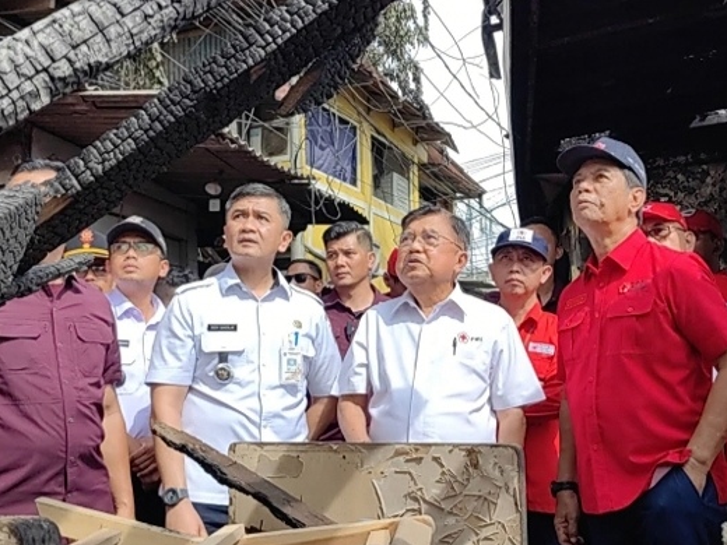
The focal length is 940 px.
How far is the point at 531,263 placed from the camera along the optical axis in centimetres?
395

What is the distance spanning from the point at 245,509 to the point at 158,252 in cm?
236

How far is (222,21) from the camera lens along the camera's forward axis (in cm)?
262

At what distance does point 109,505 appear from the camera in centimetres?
312

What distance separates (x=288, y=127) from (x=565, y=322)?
9162 mm

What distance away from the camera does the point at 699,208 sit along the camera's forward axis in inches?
226

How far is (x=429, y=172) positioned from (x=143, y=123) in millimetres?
16828

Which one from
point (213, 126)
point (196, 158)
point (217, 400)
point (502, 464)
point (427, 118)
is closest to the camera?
point (213, 126)

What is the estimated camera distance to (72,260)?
1.29 m

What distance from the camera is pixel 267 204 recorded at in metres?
3.60

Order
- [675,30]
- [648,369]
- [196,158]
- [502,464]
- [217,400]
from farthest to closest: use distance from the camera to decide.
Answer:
[196,158] > [675,30] > [217,400] > [648,369] > [502,464]

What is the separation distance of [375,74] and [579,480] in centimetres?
723

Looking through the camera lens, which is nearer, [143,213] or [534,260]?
[534,260]

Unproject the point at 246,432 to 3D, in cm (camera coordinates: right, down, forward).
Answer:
(-42, 58, 335)

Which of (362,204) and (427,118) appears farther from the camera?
(362,204)

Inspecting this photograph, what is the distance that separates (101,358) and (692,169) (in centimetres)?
427

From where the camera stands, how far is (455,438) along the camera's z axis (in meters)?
3.21

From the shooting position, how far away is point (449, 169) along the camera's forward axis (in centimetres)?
1695

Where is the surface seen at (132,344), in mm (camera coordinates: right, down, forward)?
(-1058, 331, 4297)

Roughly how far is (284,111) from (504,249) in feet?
8.53

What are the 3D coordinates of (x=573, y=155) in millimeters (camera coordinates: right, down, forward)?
(676, -374, 3002)

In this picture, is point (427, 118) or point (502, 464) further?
point (427, 118)

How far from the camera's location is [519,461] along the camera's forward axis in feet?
7.48
